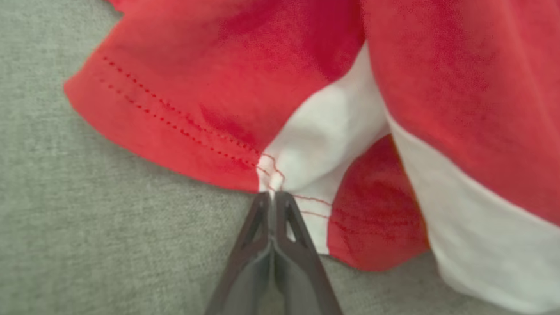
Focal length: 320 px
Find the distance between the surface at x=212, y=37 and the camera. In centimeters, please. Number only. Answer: 8.8
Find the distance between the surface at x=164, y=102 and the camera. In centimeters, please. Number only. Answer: 9.3
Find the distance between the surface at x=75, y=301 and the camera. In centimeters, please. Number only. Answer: 6.8
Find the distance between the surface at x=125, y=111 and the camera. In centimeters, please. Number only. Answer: 9.0
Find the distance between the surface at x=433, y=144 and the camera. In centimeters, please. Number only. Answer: 7.0
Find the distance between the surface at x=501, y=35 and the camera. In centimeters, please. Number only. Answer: 6.4
